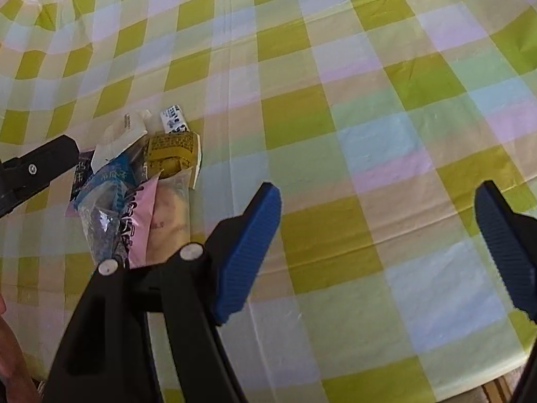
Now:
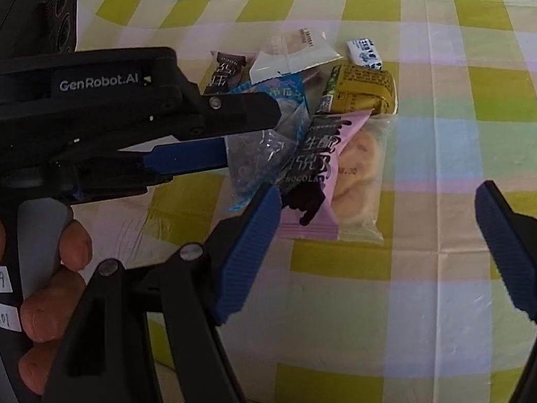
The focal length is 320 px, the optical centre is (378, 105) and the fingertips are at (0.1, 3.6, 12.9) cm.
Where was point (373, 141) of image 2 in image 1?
[174, 196]
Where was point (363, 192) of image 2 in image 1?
[173, 239]
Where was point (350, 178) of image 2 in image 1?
[161, 230]
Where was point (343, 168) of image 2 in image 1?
[156, 224]
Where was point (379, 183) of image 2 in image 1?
[188, 229]
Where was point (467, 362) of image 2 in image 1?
[295, 372]
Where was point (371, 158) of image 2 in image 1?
[174, 211]
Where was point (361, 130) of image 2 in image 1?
[159, 191]
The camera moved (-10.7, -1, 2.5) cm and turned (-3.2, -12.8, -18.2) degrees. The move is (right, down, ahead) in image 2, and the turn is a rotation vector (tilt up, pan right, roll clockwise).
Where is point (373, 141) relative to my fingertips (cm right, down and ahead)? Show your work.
Same point in image 1: (174, 196)
Lens distortion: too large to triangulate
Depth: about 18.7 cm
Right of the camera = (x - centre x) * depth / focal length = (373 - 378) * 18.7 / 320 = -0.3 cm
Down from the camera = (y - centre y) * depth / focal length = (141 - 105) * 18.7 / 320 = 2.1 cm
From the fingertips = (right, down, depth) - fingertips = (-0.3, 2.1, 18.7) - (0.1, 3.6, 12.9) = (-0.4, -1.5, 5.8) cm
Between the fingers? no
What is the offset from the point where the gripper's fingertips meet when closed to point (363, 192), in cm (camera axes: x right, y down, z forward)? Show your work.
Same point in image 1: (173, 239)
Lens distortion: too large to triangulate
Depth: about 17.3 cm
Right of the camera = (x - centre x) * depth / focal length = (363 - 378) * 17.3 / 320 = -0.8 cm
Down from the camera = (y - centre y) * depth / focal length = (192 - 105) * 17.3 / 320 = 4.7 cm
From the fingertips = (right, down, depth) - fingertips = (-0.8, 4.7, 17.3) - (0.1, 3.6, 12.9) = (-0.9, 1.1, 4.4) cm
Between the fingers? no
